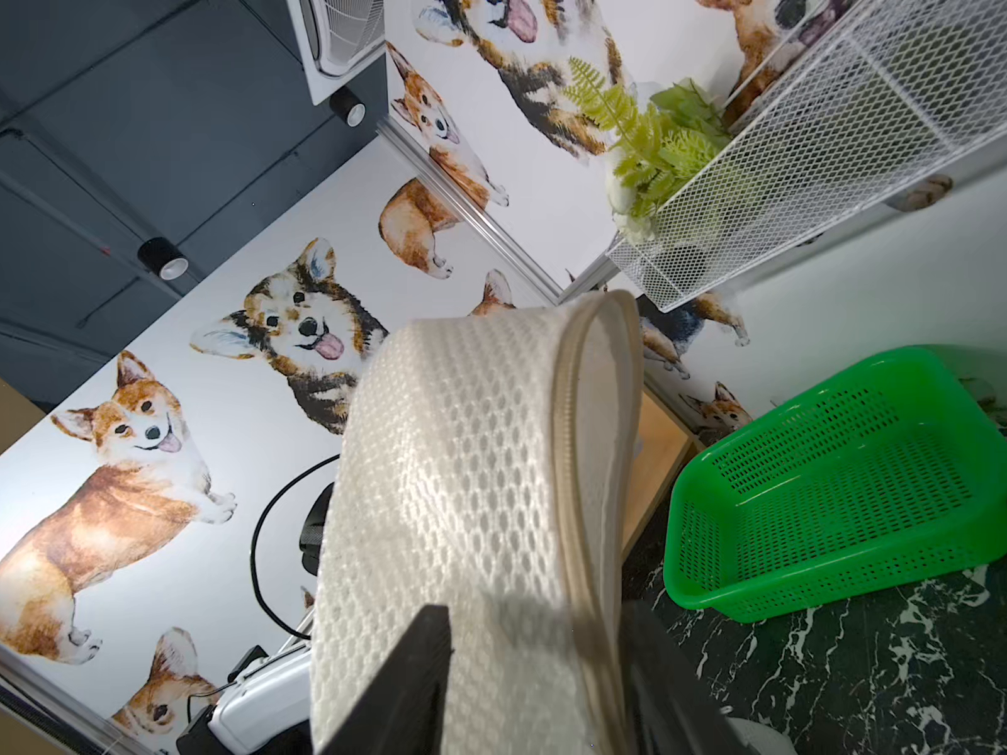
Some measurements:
**Question:** i wonder if the green basket at <833, 484> is wider than 10 cm
**Answer:** Yep

